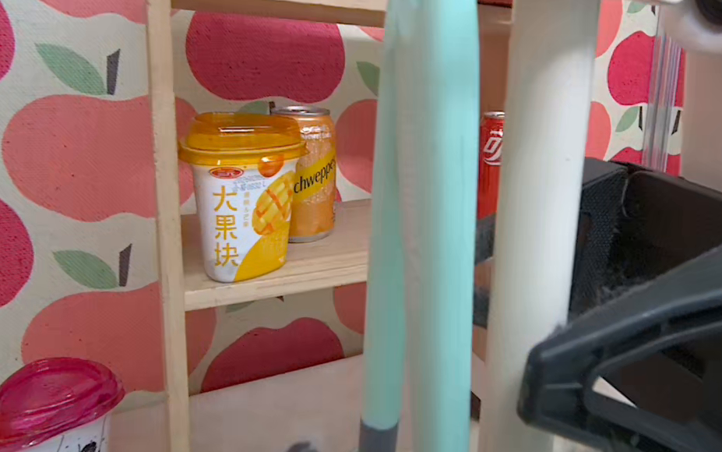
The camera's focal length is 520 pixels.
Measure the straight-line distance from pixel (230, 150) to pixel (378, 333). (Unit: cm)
30.3cm.

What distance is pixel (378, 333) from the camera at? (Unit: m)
0.122m.

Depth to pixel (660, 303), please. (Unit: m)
0.101m.

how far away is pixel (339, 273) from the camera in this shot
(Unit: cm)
46.2cm.

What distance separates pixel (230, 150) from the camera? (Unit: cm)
40.0cm.

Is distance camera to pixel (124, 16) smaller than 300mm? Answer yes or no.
No.

